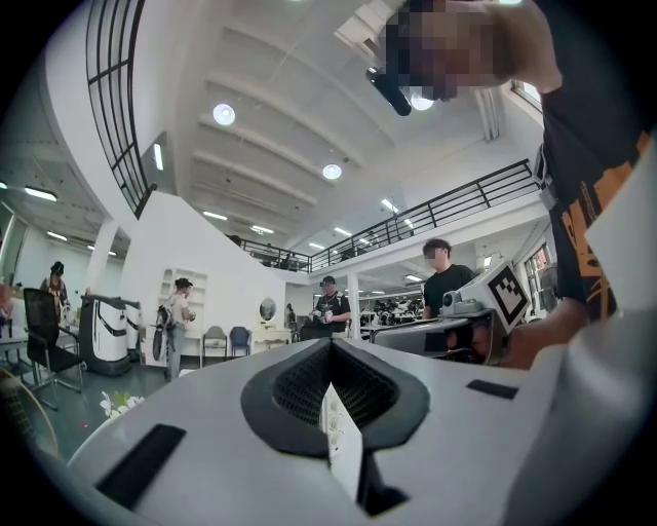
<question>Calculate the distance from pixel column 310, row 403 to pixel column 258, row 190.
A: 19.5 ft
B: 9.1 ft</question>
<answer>A: 19.5 ft</answer>
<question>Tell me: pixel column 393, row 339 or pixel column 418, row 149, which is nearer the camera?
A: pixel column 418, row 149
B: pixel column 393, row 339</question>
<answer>B: pixel column 393, row 339</answer>
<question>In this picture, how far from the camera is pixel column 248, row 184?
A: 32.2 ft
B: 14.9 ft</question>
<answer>B: 14.9 ft</answer>
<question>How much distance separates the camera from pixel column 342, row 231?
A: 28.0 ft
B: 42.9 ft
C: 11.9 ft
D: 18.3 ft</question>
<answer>D: 18.3 ft</answer>
